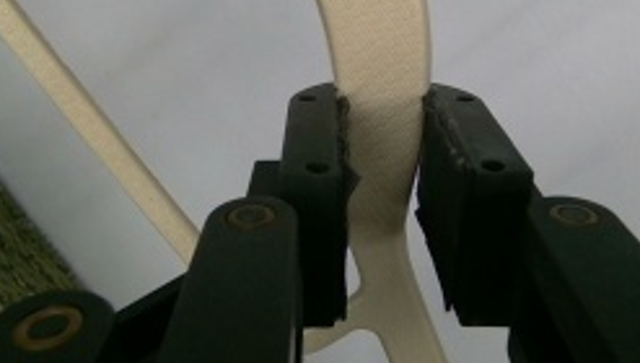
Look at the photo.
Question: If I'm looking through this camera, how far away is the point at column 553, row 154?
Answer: From where the picture was taken, the point at column 553, row 154 is about 242mm away.

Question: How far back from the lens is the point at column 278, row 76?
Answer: The distance from the camera to the point at column 278, row 76 is 241mm.

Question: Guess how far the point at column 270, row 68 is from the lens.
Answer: The point at column 270, row 68 is at a depth of 240mm.

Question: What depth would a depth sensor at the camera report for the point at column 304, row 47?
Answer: Seen from the camera, the point at column 304, row 47 lies at a depth of 236mm.

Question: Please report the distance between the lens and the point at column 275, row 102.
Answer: In this image, the depth of the point at column 275, row 102 is roughly 244mm.

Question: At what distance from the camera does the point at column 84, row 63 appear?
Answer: In camera coordinates, the point at column 84, row 63 has a depth of 244mm.

